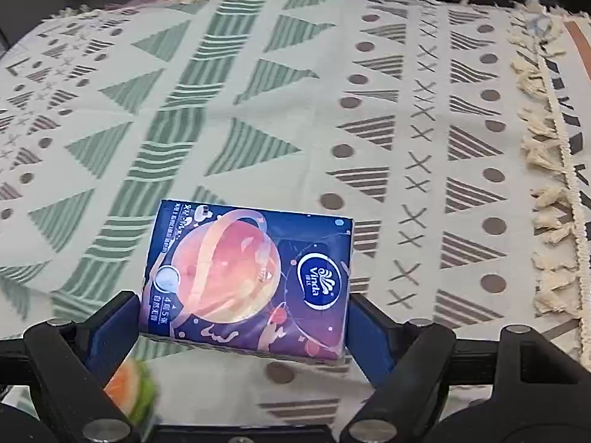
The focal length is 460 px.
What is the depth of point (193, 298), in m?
0.130
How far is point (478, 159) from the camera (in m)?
0.318
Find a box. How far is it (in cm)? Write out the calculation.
Location: (232, 277)
Endpoints: (146, 270), (348, 291)
Size in the image = sqrt((348 - 146)^2 + (291 - 270)^2) = 203 px
Real size ≈ 6.1 cm
Distance = focal length * real size / size in the image = 460 * 6.1 / 203 = 13.8 cm
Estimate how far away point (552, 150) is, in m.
0.299
